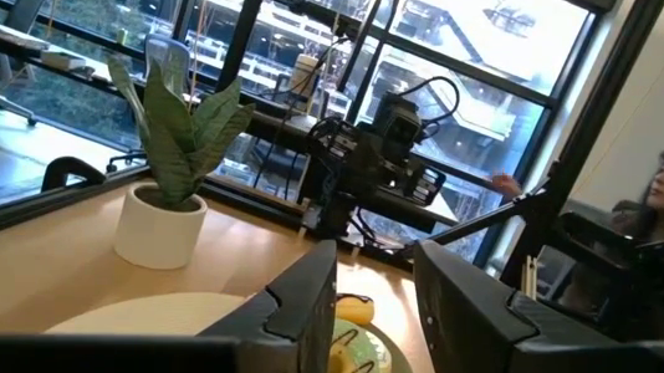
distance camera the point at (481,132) Its depth is about 3.21 m.
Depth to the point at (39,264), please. Around 0.40 m.
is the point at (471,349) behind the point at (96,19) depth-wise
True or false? False.
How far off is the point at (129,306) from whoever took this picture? Maybe 0.38 m.
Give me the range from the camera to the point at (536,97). Close to 3.12 m.
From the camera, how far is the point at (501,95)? About 3.14 m from the camera.
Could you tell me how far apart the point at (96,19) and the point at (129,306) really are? About 3.50 m.
